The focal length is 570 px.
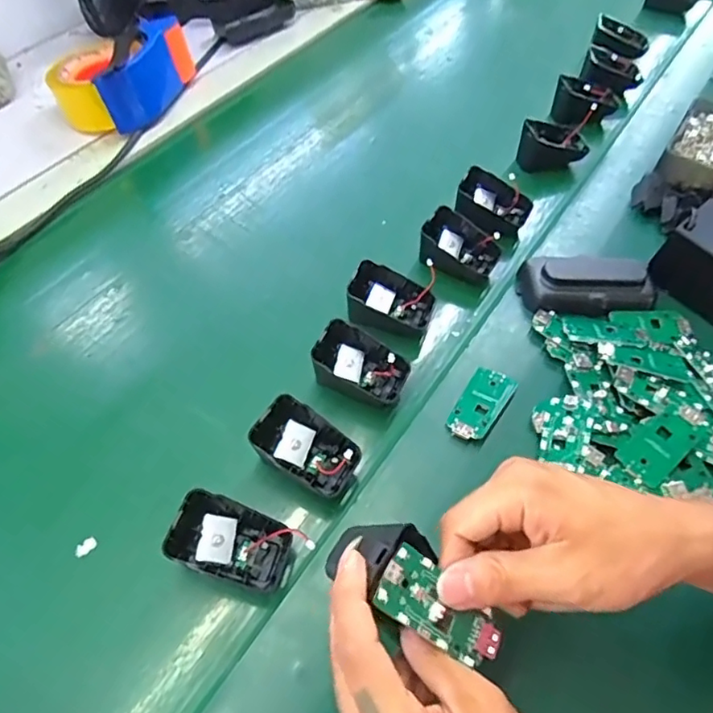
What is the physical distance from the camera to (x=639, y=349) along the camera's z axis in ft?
1.421

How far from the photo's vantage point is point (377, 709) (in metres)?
0.219

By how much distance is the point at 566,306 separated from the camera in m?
0.461

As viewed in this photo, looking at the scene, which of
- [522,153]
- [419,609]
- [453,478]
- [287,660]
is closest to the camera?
[419,609]

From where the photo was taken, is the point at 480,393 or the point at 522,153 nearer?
the point at 480,393

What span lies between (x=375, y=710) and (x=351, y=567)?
0.181 ft

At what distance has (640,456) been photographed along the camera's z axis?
38.5 cm

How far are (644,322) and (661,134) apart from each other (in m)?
0.295

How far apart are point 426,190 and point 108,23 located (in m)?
0.876

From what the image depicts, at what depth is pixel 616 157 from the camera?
592 mm

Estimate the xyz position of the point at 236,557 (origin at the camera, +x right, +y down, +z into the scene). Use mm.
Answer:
(-74, 124, 350)

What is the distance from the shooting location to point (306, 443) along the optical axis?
15.11 inches

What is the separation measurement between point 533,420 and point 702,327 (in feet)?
0.601

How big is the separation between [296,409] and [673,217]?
39.4cm

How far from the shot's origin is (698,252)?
1.469ft

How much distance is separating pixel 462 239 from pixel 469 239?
0.034 ft

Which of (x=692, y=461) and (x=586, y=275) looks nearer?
(x=692, y=461)

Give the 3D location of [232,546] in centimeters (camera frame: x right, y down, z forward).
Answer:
(-7.6, 11.6, 34.8)

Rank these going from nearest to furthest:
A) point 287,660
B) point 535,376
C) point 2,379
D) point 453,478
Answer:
point 287,660
point 453,478
point 535,376
point 2,379

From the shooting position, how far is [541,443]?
1.285ft

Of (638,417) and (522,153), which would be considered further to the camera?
(522,153)

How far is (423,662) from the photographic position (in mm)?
259

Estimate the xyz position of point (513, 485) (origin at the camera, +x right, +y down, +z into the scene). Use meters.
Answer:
(0.074, 0.061, 0.269)
